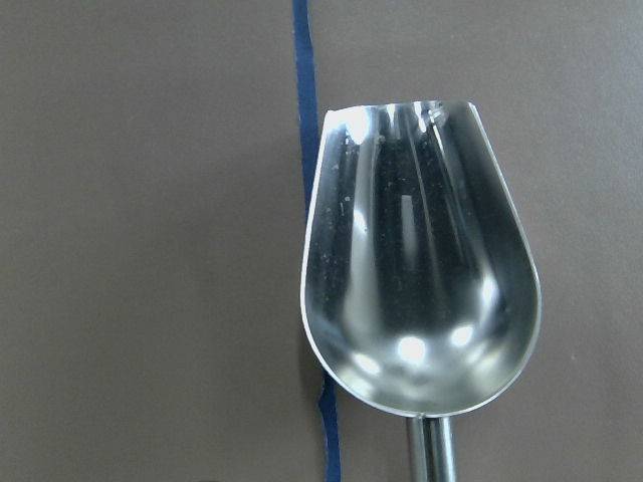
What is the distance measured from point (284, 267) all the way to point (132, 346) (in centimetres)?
8.8

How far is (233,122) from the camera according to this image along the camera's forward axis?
24.6cm

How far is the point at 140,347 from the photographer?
0.239 metres

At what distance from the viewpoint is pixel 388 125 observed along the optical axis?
238mm

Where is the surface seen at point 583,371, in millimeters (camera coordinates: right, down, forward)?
(129, 65, 230)

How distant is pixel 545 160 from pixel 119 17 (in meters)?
0.240

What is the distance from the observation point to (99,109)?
24.9 centimetres

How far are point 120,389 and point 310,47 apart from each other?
204mm

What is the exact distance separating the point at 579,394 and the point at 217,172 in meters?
0.214

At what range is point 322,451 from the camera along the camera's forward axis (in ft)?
0.758

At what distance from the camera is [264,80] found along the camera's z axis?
0.811 ft

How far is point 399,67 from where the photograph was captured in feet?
0.803

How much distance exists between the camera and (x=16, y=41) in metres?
0.254

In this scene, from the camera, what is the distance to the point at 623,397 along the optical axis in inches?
8.98

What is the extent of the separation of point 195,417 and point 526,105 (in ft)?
0.765

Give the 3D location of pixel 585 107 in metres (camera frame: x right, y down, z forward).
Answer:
(0.136, -0.068, 0.240)

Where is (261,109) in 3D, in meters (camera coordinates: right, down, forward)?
(-0.032, -0.069, 0.246)

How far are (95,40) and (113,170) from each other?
0.239 feet
